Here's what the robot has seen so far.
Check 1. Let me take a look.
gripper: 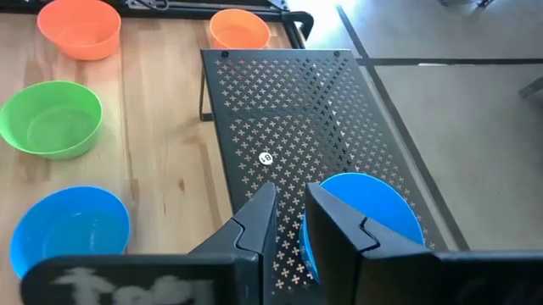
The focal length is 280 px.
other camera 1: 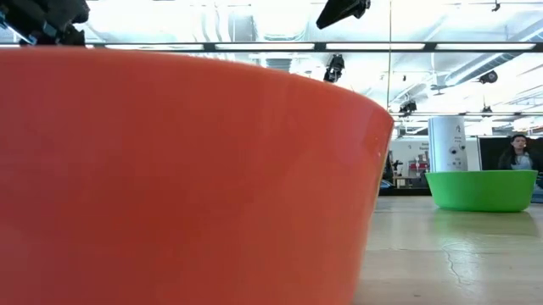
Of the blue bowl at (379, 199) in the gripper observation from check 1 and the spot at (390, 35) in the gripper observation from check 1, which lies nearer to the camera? the blue bowl at (379, 199) in the gripper observation from check 1
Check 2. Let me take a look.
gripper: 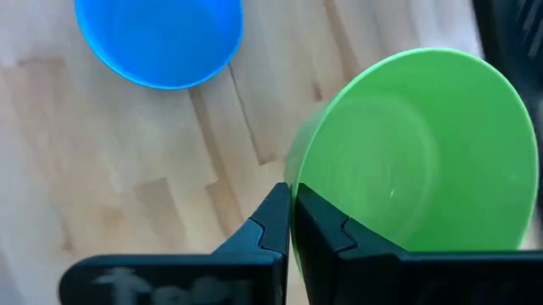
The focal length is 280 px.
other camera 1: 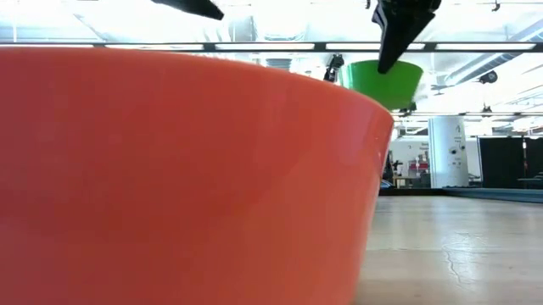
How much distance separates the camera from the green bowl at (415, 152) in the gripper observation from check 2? ~16 centimeters
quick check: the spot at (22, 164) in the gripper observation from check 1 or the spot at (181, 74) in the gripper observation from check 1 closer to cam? the spot at (22, 164) in the gripper observation from check 1
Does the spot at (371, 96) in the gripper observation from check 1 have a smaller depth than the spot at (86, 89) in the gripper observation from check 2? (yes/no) no
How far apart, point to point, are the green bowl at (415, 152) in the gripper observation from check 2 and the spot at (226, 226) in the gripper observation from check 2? ~18 centimeters
